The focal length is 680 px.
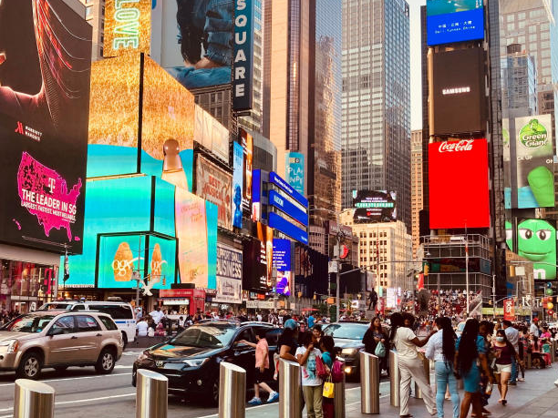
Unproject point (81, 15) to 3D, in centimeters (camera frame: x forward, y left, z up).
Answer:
(5517, 1617, 1589)

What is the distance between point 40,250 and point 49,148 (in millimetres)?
7682

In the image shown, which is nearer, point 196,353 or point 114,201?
point 196,353

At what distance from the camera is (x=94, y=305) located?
96.5 feet

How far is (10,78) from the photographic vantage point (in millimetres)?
44293

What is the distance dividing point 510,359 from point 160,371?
25.6 feet

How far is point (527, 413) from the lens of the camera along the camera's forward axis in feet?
41.9

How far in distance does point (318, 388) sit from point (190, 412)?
3.82 m

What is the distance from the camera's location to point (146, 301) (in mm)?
68938

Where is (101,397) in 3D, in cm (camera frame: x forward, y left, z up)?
(1338, 358, -381)

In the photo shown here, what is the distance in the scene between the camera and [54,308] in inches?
1178

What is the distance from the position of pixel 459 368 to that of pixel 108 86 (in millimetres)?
68017

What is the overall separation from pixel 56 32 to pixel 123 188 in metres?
23.4

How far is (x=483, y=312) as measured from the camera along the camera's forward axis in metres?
80.0

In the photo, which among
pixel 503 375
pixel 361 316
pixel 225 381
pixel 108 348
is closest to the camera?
pixel 225 381

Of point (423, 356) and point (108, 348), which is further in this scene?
point (108, 348)

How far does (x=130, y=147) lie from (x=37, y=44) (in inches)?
989

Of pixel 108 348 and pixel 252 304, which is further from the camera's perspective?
pixel 252 304

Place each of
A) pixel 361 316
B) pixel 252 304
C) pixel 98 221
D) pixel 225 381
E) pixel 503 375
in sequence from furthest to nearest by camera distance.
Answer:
pixel 98 221 → pixel 252 304 → pixel 361 316 → pixel 503 375 → pixel 225 381

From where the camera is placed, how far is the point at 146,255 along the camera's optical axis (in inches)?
2659

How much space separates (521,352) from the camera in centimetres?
2295

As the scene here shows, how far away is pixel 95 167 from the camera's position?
239 ft

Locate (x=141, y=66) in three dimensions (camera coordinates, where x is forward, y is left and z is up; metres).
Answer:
(72.24, 14.70, 15.29)
